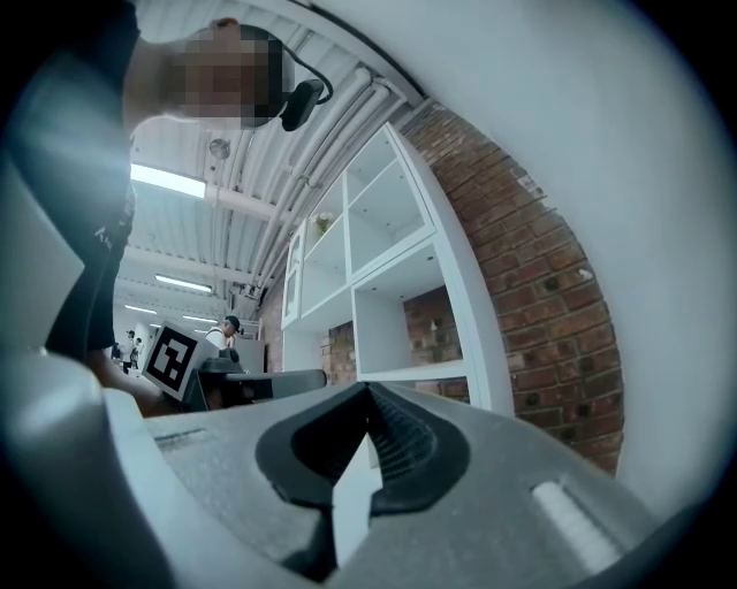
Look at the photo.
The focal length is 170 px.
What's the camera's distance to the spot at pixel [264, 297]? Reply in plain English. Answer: The camera sees the spot at pixel [264, 297] at a depth of 12.2 feet.
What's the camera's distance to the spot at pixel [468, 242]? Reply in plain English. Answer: The camera sees the spot at pixel [468, 242] at a depth of 1.6 feet.
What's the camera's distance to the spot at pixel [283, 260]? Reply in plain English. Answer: The camera sees the spot at pixel [283, 260] at a depth of 8.2 feet.
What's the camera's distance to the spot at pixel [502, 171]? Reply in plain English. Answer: The camera sees the spot at pixel [502, 171] at a depth of 1.6 feet.
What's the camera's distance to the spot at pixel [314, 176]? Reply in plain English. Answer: The camera sees the spot at pixel [314, 176] at a depth of 4.4 feet.
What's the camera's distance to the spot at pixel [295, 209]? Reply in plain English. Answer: The camera sees the spot at pixel [295, 209] at a depth of 5.5 feet.
